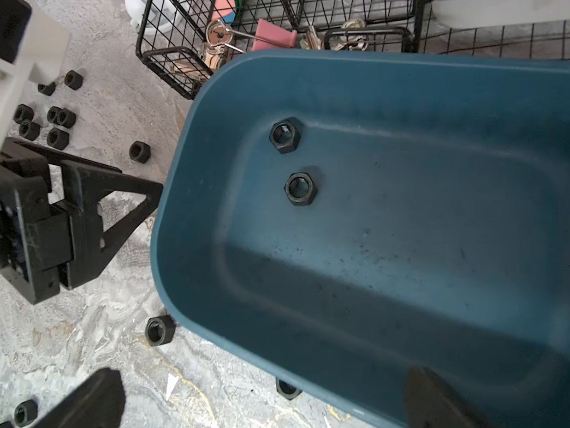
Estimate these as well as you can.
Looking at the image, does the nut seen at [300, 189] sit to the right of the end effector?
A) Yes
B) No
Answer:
A
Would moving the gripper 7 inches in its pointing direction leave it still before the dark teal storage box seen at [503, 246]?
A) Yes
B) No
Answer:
B
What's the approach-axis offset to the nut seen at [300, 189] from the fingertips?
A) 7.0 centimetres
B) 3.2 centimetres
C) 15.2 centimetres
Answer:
C
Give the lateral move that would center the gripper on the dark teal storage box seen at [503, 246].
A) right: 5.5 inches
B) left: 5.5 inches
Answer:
A
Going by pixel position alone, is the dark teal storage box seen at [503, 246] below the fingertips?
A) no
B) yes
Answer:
A
